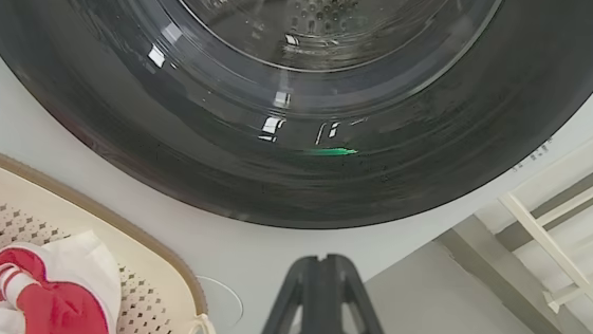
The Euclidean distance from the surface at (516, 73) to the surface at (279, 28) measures 19.9 cm.
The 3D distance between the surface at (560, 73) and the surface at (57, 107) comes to 39.6 cm.
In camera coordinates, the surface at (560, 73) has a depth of 38.7 cm.
